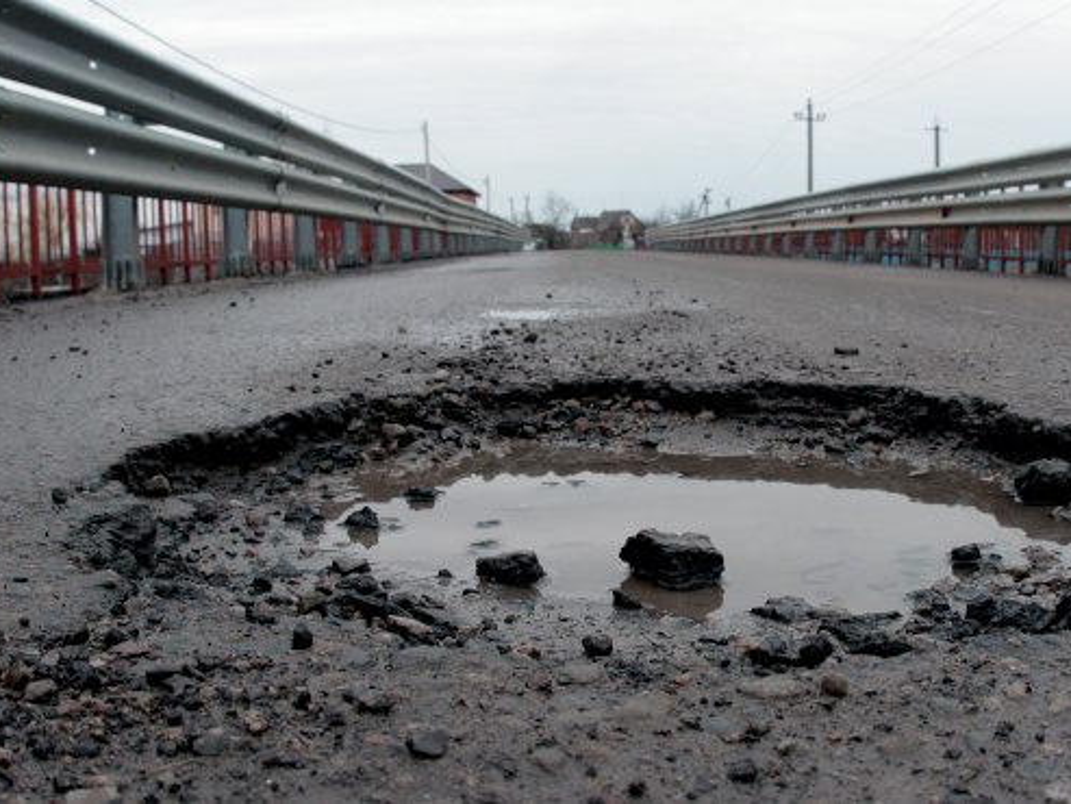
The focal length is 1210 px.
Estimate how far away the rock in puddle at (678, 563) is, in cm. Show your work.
Endpoints: (618, 554), (725, 565)
True size: about 22.5 cm
Apparent size = sqrt((725 - 618)^2 + (565 - 554)^2) = 108 px
Depth = focal length * true size / apparent size = 1210 * 22.5 / 108 = 252.1 cm
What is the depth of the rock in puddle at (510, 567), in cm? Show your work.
Endpoints: (474, 572), (546, 572)
True size: about 14.9 cm
Apparent size = 546 - 474 = 72 px
Depth = focal length * true size / apparent size = 1210 * 14.9 / 72 = 250.4 cm
